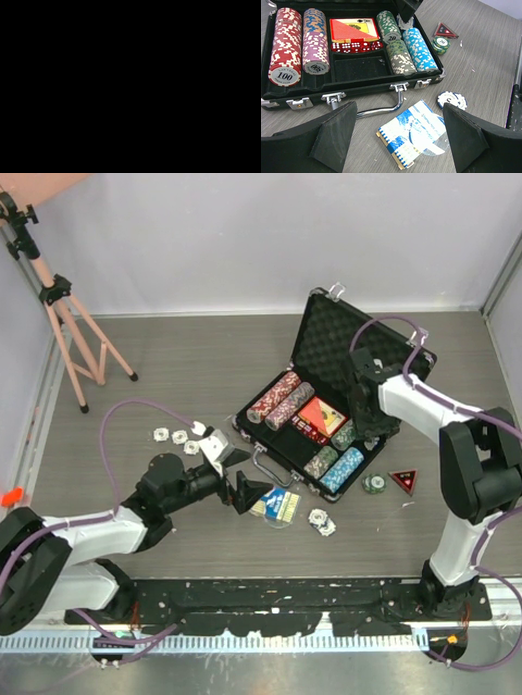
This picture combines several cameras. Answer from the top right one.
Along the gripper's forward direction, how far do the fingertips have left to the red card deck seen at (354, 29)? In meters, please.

About 0.214 m

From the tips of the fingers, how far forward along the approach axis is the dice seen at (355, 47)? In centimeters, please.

About 16.7 cm

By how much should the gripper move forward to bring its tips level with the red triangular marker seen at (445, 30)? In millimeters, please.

About 300 mm

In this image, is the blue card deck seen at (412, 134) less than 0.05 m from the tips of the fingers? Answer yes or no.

No

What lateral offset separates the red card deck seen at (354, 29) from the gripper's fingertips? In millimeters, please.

Left 94 mm

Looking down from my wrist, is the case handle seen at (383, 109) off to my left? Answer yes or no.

Yes

